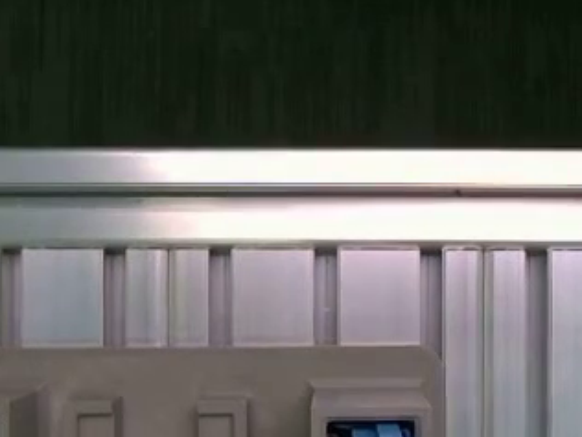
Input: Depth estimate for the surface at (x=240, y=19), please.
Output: Estimated at 110.3 centimetres.
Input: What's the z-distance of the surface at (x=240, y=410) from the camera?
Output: I'd say 25.6 centimetres.
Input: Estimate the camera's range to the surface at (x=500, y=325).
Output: Depth: 26.8 centimetres.
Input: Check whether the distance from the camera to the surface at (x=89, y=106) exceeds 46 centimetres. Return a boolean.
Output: true
